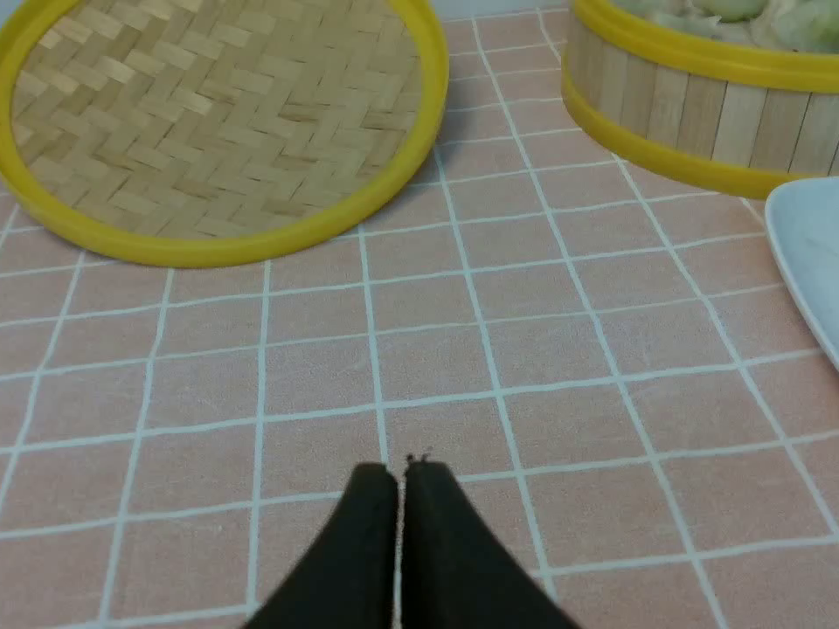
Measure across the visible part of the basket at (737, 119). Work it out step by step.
Real size ≈ 7.2 cm
Opposite edges: (736, 194), (760, 48)
Size in pixels = √((760 − 736)² + (194 − 48)²) = 148 px
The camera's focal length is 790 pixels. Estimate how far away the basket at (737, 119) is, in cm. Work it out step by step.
Distance from the camera = focal length × real size / size in pixels = 790 × 7.2 / 148 = 38.4 cm
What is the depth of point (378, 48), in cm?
47.5
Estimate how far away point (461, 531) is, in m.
0.092
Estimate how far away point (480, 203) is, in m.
0.413
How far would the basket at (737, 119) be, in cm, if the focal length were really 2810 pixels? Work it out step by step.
Distance from the camera = focal length × real size / size in pixels = 2810 × 7.2 / 148 = 136.7 cm
